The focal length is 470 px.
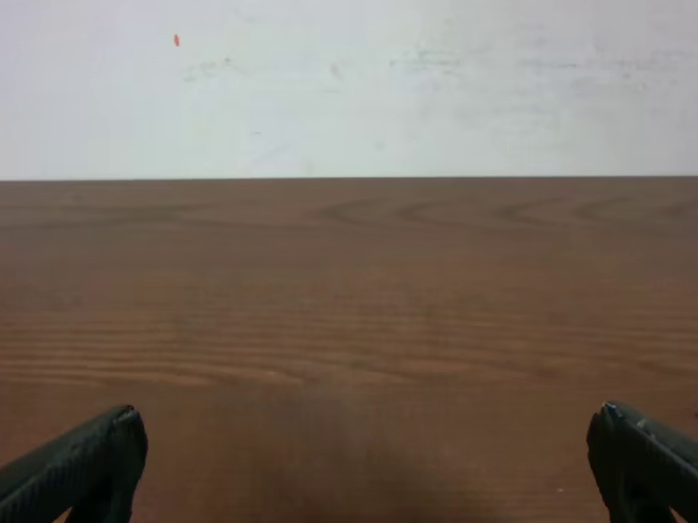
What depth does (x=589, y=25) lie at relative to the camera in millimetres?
521

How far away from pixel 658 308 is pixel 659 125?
32.1 centimetres

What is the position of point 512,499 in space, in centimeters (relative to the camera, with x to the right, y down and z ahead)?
(8.9, 13.0, 25.1)

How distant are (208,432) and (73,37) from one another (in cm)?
48.6

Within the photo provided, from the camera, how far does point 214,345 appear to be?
36.0 centimetres

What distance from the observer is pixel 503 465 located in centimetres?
26.8

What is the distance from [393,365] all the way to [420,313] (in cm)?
6.5

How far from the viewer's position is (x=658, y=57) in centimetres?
53.8

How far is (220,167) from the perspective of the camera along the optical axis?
2.033ft

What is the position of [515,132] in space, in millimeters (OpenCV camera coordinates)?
(212, -163, 589)

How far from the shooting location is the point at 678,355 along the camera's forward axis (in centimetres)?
33.8

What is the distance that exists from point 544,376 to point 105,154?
0.574 metres

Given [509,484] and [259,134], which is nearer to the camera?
[509,484]

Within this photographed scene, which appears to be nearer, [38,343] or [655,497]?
[655,497]

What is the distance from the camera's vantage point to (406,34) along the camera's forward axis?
20.88 inches

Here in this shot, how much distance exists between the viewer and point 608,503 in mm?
88

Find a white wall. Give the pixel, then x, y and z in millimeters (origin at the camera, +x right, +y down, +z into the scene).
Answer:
[367, 87], at (22, -208, 564)

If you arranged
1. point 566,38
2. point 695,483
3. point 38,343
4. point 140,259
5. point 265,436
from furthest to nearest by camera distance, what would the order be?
point 566,38, point 140,259, point 38,343, point 265,436, point 695,483
